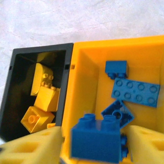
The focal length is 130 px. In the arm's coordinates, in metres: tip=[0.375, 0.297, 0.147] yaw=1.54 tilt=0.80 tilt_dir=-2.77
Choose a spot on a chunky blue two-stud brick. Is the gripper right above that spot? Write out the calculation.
Chunky blue two-stud brick: pixel (96, 143)
Where the gripper would land: (95, 133)
Offset right in the image ≈ 0.002 m
Offset up in the image ≈ -0.007 m
Image right, in the arm's axes = (cos(yaw), sin(yaw)) = (cos(1.54), sin(1.54)) = (0.031, 1.000)
Image up, in the arm's axes = (-sin(yaw), cos(yaw)) = (-1.000, 0.031)
Move = offset right × image right + offset up × image up = 0.002 × (0.031, 1.000) + (-0.007) × (-1.000, 0.031) = (0.007, 0.002) m
Target = tip + move = (0.375, 0.297) + (0.007, 0.002) = (0.382, 0.299) m
Distance to move = √(0.007² + 0.002²) = 0.007 m
Lined up (within 0.02 m)? 0.007 < 0.02, so yes
